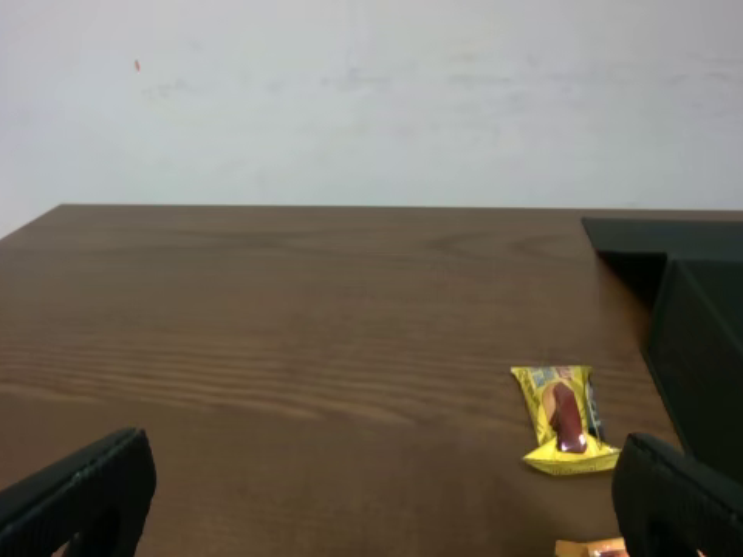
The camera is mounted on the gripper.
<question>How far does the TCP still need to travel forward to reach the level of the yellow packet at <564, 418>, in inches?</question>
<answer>5.9 in</answer>
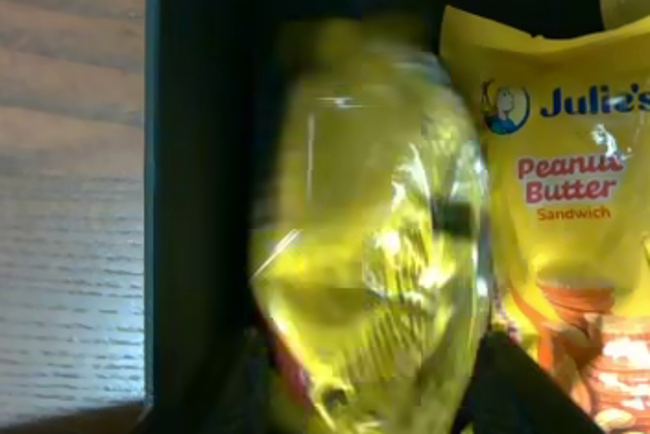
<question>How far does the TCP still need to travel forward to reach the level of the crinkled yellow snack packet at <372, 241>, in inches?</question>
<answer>0.5 in</answer>
